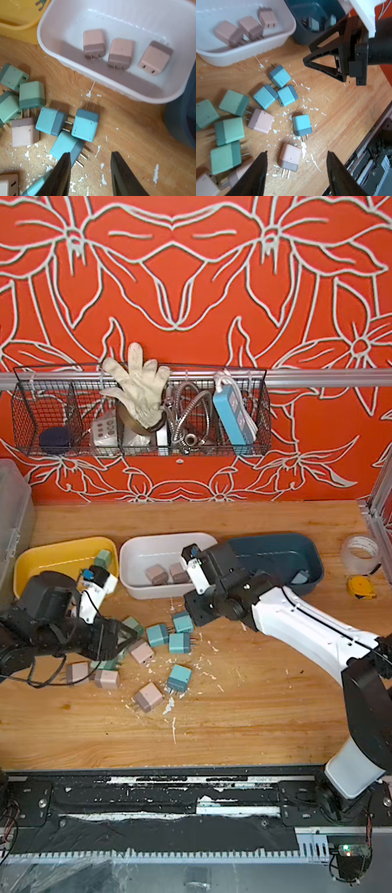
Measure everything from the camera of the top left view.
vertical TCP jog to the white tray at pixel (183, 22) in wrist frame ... up: 108mm
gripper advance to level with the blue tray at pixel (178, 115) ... 56mm
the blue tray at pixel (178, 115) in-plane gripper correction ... right: 114mm; up: 2mm
